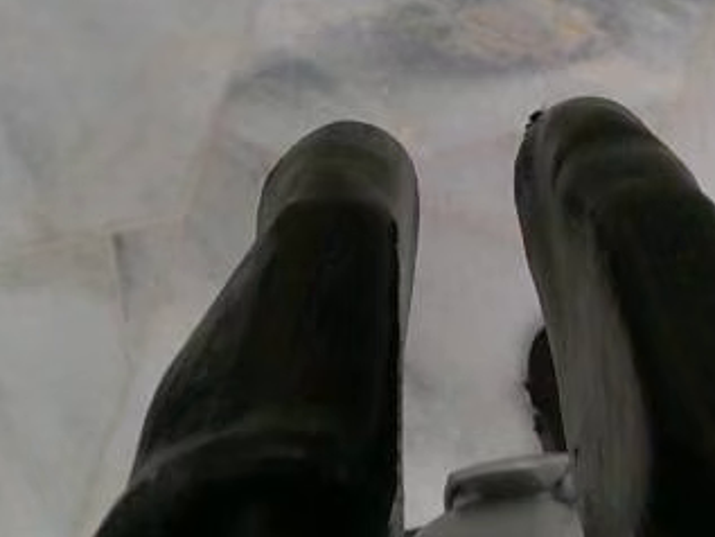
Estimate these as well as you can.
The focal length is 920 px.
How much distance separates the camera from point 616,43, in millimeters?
about 596 millimeters
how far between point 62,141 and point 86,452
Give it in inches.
about 9.7 inches
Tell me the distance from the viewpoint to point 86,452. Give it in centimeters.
about 75.3 centimeters
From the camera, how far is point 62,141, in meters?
about 0.749 meters
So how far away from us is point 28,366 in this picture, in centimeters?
about 76.9 centimeters
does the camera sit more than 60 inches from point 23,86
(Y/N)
N
